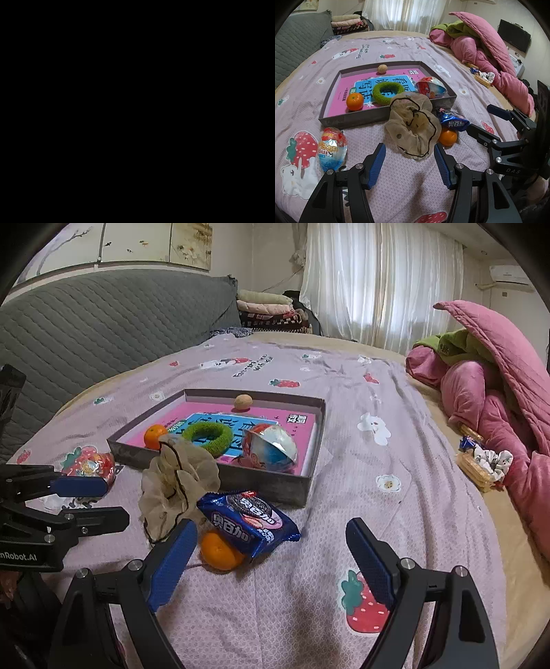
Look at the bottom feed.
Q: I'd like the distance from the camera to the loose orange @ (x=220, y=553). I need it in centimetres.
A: 15.3 centimetres
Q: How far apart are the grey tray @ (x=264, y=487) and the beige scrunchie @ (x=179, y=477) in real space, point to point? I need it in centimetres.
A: 8.4 centimetres
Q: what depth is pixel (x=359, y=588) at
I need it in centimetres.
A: 13.7 centimetres
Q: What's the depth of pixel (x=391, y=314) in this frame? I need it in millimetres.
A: 1818 millimetres
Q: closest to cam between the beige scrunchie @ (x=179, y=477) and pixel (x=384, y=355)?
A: the beige scrunchie @ (x=179, y=477)
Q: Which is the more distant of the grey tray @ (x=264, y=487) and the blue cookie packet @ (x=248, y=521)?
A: the grey tray
